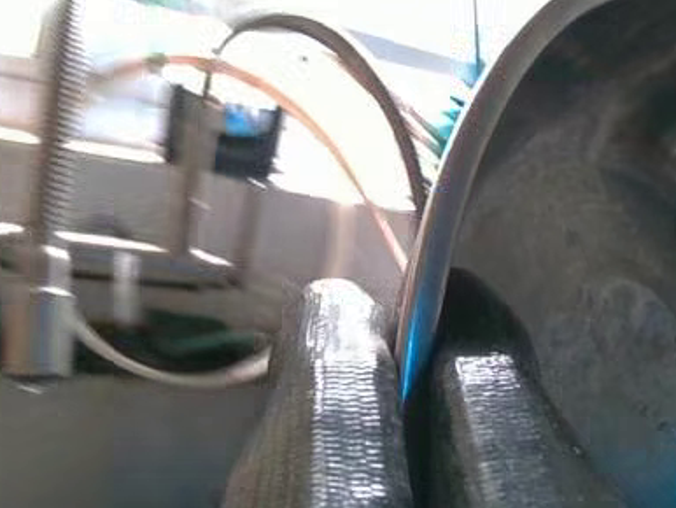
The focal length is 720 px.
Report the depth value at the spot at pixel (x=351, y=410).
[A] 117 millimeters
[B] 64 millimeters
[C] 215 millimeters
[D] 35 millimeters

B

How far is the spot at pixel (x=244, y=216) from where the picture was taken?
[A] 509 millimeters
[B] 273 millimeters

A

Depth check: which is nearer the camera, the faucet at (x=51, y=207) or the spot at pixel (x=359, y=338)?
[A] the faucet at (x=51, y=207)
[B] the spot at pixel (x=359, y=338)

B

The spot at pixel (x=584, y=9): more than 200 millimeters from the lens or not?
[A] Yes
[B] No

B

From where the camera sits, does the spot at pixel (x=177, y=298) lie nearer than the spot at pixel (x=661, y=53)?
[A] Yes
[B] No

B

